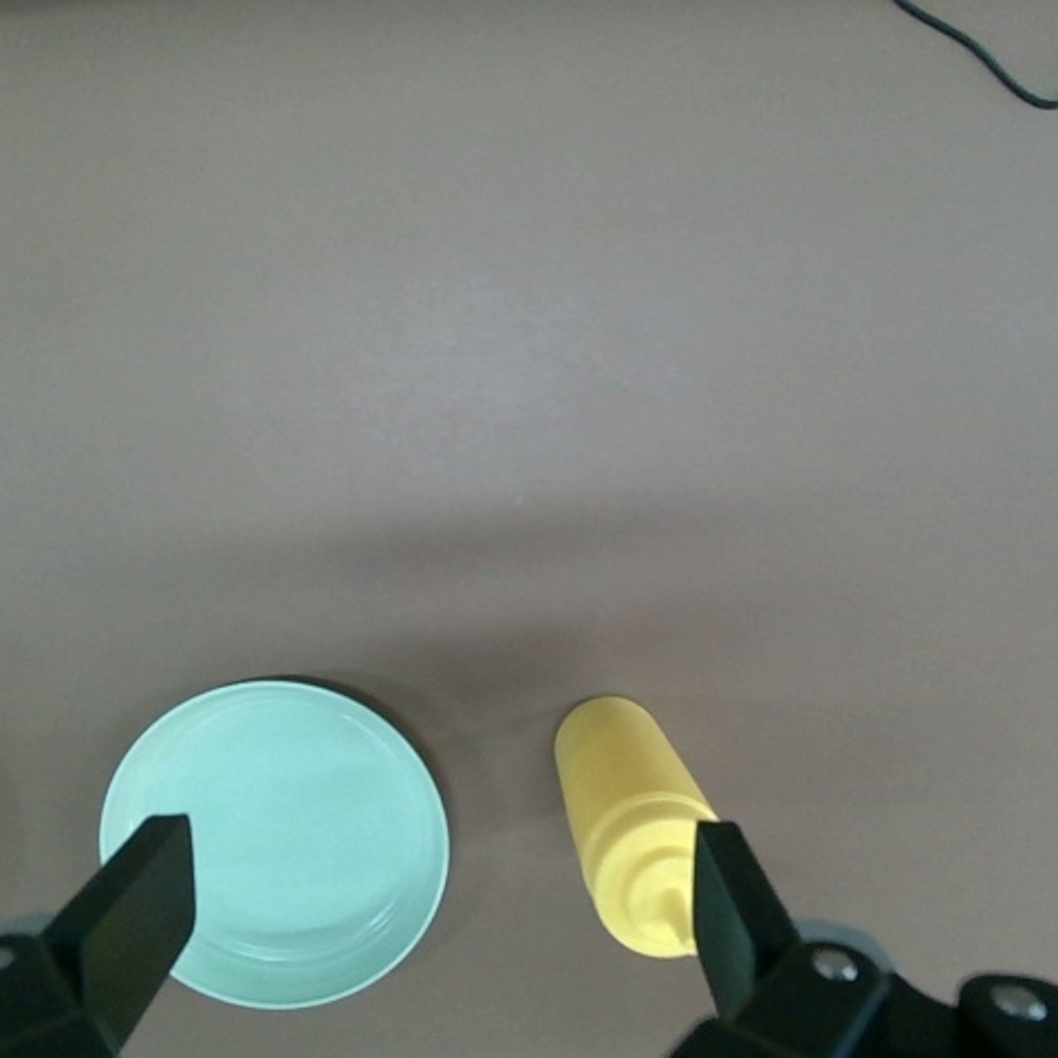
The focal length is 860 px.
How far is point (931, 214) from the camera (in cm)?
48.0
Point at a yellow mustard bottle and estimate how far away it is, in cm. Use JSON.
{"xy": [638, 805], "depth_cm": 36.4}
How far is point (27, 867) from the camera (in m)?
0.510
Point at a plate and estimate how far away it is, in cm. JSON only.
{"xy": [314, 805], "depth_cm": 50.1}
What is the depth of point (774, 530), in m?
0.498
